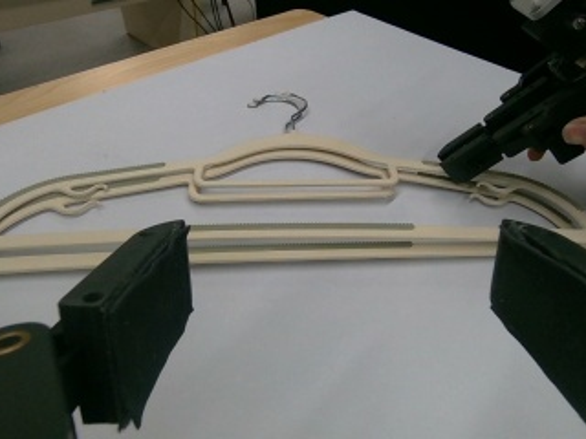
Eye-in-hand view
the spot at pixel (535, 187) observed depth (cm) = 31.0
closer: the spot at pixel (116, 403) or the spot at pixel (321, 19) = spot at pixel (116, 403)
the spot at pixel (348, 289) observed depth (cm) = 24.4
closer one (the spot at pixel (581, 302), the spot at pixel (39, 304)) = spot at pixel (581, 302)
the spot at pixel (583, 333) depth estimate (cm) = 7.1
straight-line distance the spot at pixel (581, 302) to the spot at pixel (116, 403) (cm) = 8.4
